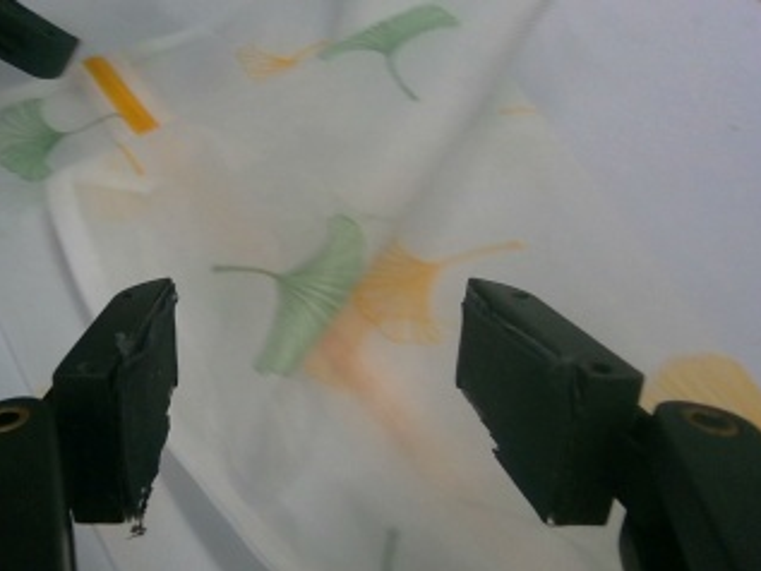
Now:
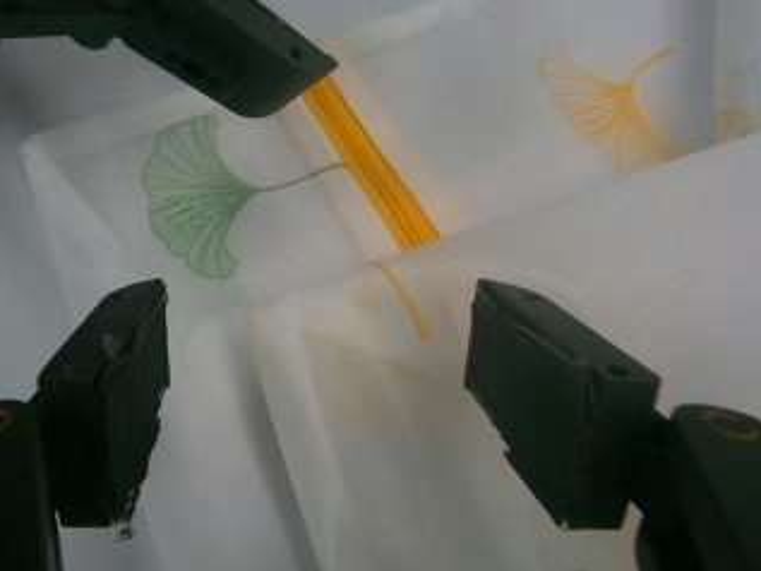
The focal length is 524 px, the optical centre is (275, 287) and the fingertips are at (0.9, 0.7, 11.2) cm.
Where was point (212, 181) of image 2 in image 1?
[37, 133]
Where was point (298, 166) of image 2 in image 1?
[92, 118]
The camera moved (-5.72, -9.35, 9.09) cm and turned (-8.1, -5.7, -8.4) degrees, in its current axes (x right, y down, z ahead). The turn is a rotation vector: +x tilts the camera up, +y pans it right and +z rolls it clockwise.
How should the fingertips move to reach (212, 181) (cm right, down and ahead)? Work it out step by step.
Same point in image 1: (37, 133)
Lens distortion: small
With the camera's turn undone = (37, 133) rotated by (8.1, 5.7, 8.4) degrees = (116, 26)
Shift in y = 26 - 181 = -155 px
Pixels from centre = 26 - 287 = -261 px
Depth = (focal length * move down - pixels from centre * move ahead) / shift = (524 * (-9.35) - (-261) * 9.09) / (-155) = (-4899.4 - (-2372.49)) / (-155) = -2526.91 / (-155) = 16.3 cm
Right of the camera = (x - centre x) * depth / focal length = (212 - 275) * 16.3 / 524 = -2.0 cm
Down from the camera = (y - centre y) * depth / focal length = (181 - 287) * 16.3 / 524 = -3.3 cm
From the fingertips = (right, down, depth) - fingertips = (-2.0, -3.3, 16.3) - (0.9, 0.7, 11.2) = (-2.9, -4.0, 5.1) cm
Would closing now pinch that exact spot? no
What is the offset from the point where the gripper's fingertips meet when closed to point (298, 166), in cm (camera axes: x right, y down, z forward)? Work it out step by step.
Same point in image 1: (92, 118)
Lens distortion: small
With the camera's turn undone = (92, 118) rotated by (8.1, 5.7, 8.4) degrees = (172, 15)
Shift in y = 15 - 166 = -151 px
Pixels from centre = 15 - 287 = -272 px
Depth = (focal length * move down - pixels from centre * move ahead) / shift = (524 * (-9.35) - (-272) * 9.09) / (-151) = (-4899.4 - (-2472.48)) / (-151) = -2426.92 / (-151) = 16.1 cm
Right of the camera = (x - centre x) * depth / focal length = (298 - 275) * 16.1 / 524 = 0.7 cm
Down from the camera = (y - centre y) * depth / focal length = (166 - 287) * 16.1 / 524 = -3.7 cm
From the fingertips = (right, down, depth) - fingertips = (0.7, -3.7, 16.1) - (0.9, 0.7, 11.2) = (-0.2, -4.4, 4.9) cm
Would closing now pinch that exact spot? no
